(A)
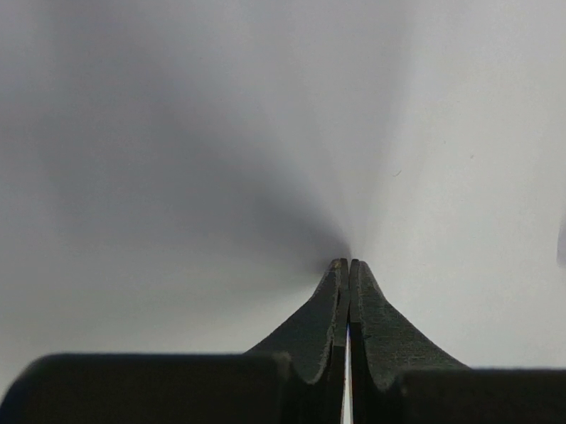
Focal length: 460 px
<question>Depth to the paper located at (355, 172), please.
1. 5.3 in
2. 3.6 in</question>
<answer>1.</answer>
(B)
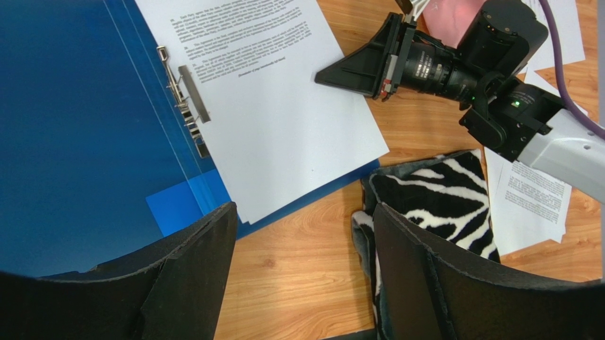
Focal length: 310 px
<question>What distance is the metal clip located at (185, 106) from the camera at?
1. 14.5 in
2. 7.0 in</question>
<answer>1.</answer>
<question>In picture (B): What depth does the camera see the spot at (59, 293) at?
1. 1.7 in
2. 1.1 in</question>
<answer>1.</answer>
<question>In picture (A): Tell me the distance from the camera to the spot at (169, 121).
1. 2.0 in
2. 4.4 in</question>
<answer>2.</answer>
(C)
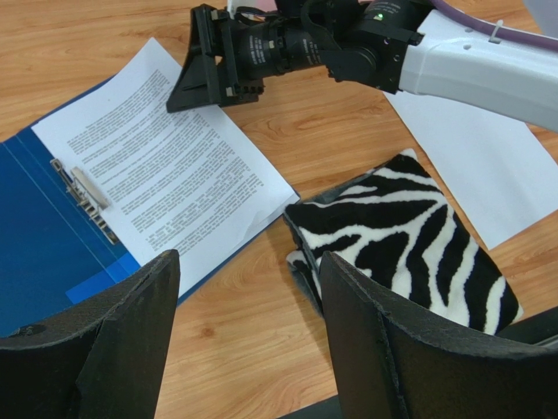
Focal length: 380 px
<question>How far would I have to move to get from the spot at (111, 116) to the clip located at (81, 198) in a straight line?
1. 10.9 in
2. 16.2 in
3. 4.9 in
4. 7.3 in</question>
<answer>3.</answer>
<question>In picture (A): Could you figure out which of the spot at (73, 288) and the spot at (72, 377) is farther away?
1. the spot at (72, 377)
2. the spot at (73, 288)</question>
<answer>2.</answer>
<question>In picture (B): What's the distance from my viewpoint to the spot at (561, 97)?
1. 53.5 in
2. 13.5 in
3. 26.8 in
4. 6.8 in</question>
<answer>2.</answer>
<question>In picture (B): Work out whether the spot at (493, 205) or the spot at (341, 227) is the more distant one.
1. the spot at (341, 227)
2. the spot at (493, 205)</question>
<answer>2.</answer>
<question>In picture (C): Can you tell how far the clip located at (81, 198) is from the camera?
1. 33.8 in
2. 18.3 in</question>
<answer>2.</answer>
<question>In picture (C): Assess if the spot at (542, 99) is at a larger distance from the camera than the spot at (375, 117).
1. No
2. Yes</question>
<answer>1.</answer>
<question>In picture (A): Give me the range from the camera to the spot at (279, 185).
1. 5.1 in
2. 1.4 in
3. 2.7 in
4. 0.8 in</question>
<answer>1.</answer>
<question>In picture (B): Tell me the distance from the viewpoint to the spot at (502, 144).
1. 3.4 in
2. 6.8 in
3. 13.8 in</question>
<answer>3.</answer>
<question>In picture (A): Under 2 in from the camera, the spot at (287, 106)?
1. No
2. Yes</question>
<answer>1.</answer>
